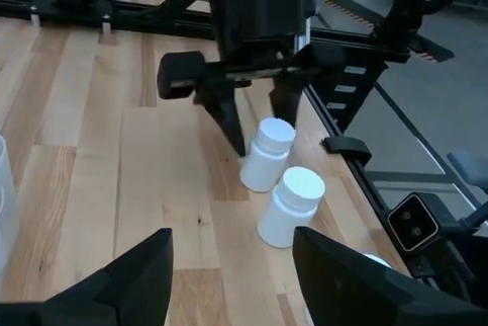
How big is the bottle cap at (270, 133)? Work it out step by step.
Real size ≈ 3.5 cm
Endpoints: (258, 129), (293, 141)
Size in pixels = sqrt((293 - 258)^2 + (141 - 129)^2) = 37 px
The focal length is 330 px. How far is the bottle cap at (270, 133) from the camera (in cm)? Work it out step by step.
Distance = focal length * real size / size in pixels = 330 * 3.5 / 37 = 31.2 cm
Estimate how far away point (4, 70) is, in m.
0.42
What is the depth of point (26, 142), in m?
0.34
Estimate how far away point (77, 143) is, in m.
0.35
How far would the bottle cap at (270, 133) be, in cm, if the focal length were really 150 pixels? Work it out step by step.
Distance = focal length * real size / size in pixels = 150 * 3.5 / 37 = 14.2 cm
